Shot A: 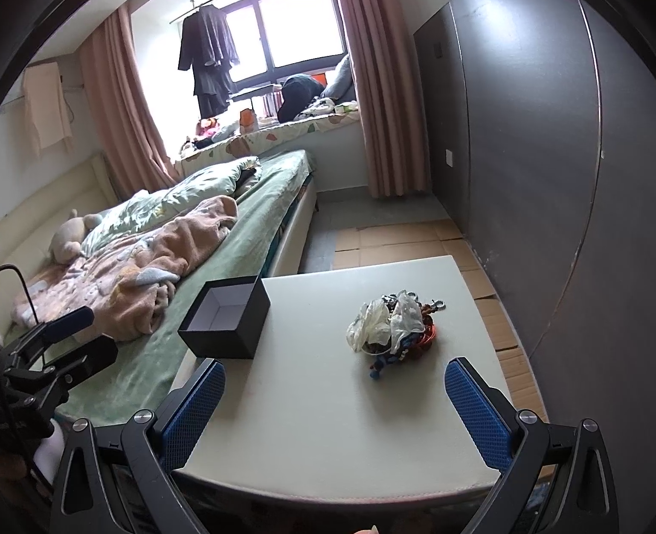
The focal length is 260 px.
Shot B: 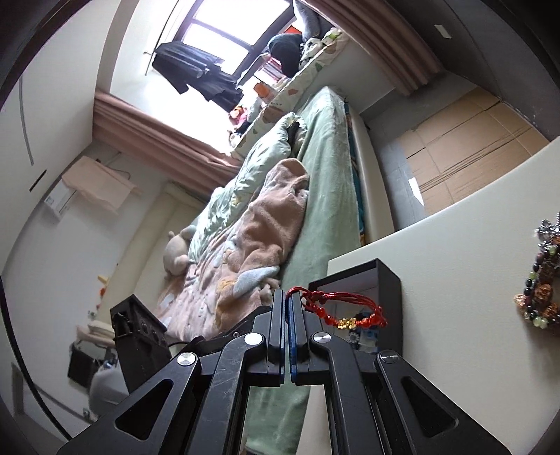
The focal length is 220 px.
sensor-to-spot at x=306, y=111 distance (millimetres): 1144
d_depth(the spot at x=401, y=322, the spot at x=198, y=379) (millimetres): 133
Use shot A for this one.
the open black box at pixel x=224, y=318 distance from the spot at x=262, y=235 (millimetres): 400
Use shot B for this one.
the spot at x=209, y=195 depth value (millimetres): 2269
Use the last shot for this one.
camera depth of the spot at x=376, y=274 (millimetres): 225
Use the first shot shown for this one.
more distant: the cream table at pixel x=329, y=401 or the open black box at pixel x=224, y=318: open black box
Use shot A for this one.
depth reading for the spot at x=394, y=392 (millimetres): 253
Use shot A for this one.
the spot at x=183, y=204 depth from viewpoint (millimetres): 901
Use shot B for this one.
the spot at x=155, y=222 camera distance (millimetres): 2108
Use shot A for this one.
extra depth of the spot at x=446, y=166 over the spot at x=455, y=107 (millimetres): 356
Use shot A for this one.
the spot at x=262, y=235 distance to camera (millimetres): 765
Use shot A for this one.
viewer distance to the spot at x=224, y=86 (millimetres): 1847
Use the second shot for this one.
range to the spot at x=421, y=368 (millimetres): 151
